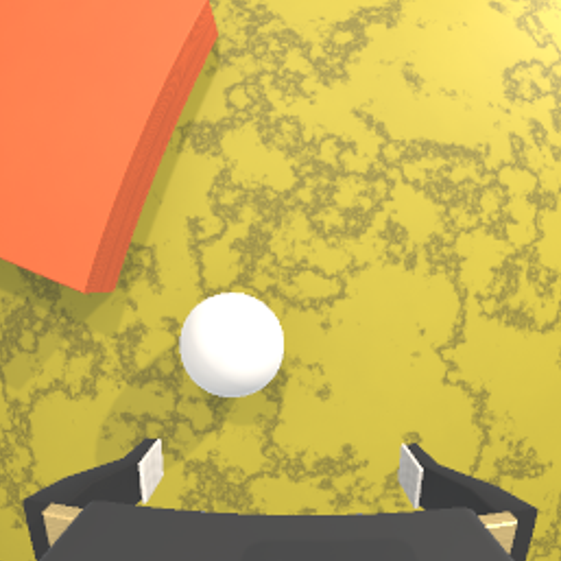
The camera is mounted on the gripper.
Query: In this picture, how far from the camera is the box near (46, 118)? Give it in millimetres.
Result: around 224 millimetres
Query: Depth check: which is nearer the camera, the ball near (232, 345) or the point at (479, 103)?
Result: the ball near (232, 345)
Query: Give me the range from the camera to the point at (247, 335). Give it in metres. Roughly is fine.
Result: around 0.21 metres
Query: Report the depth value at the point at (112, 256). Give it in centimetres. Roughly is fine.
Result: around 25 centimetres
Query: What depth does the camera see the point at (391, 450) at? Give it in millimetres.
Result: around 264 millimetres
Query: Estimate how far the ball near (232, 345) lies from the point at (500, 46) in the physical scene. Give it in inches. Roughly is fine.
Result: around 11 inches
